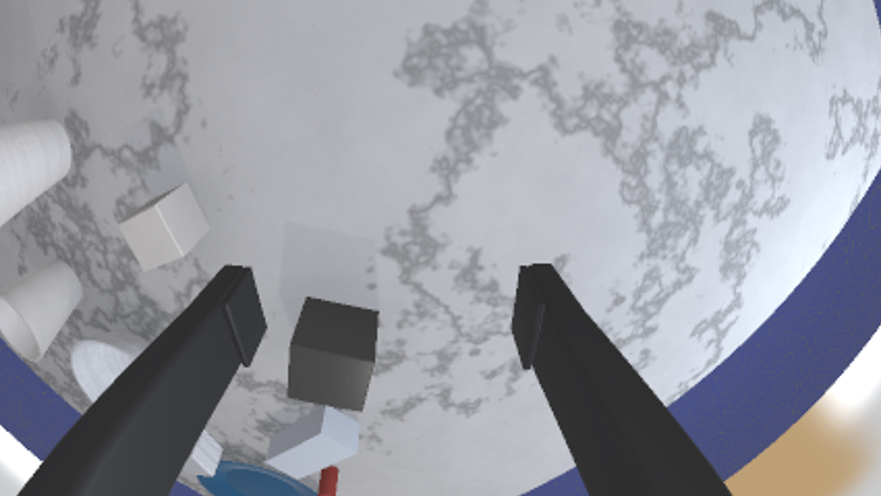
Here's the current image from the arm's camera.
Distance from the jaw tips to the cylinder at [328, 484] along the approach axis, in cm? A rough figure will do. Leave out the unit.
12
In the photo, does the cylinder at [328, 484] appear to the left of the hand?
yes
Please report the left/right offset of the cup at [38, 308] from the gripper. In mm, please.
left by 322
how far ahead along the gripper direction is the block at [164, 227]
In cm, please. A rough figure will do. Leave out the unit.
11
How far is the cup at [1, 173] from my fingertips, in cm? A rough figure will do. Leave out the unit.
28
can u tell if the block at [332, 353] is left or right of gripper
left
